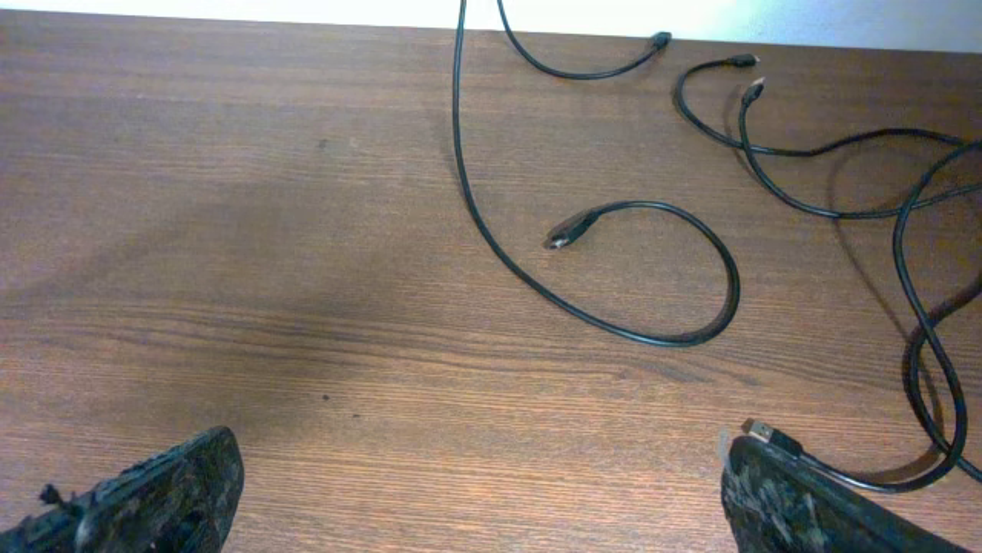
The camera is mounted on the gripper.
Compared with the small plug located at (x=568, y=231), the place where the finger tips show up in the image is lower.
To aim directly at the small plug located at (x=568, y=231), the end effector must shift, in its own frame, down.
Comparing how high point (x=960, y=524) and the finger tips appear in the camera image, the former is lower.
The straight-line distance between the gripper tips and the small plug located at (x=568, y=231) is 0.33 meters.
